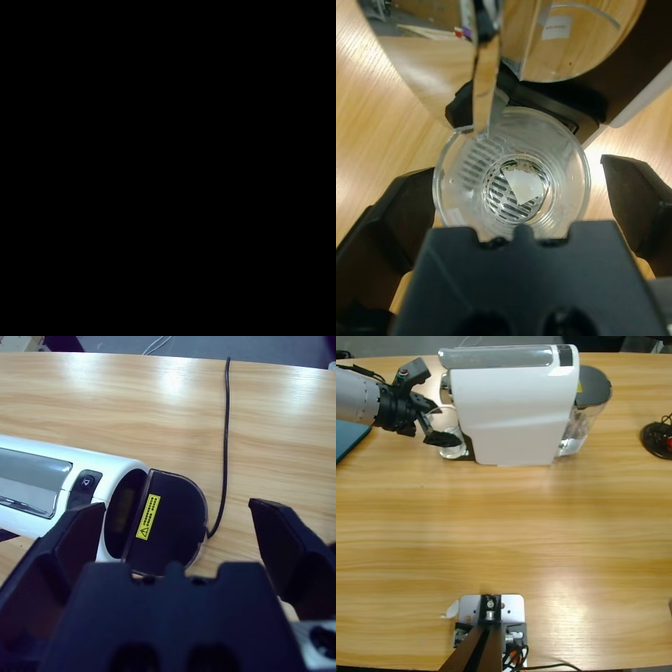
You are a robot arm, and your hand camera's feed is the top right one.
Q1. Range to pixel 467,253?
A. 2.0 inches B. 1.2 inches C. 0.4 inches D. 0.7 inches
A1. A

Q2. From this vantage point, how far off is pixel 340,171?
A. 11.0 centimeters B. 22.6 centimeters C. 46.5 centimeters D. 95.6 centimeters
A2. B

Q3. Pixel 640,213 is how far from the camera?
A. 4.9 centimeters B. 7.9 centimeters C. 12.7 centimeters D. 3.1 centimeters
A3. B

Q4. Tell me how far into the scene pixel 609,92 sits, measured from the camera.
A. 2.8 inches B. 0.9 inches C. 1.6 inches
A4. A

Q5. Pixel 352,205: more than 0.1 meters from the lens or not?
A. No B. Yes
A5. B

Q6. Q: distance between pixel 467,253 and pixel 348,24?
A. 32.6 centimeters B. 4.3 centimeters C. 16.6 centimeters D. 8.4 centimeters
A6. A

